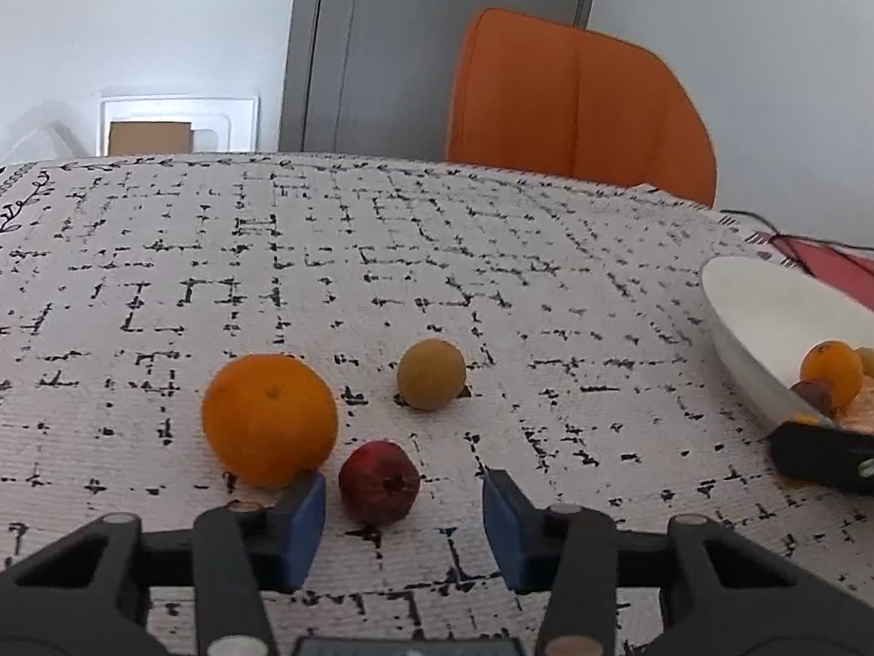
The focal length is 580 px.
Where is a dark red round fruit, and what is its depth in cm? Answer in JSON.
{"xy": [380, 481], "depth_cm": 16.3}
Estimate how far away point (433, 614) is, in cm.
14.8
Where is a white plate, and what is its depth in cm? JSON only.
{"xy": [770, 314], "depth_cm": 31.2}
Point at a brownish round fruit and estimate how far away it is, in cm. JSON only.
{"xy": [432, 373], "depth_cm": 20.9}
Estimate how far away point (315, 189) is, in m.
0.389
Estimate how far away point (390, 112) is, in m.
1.600
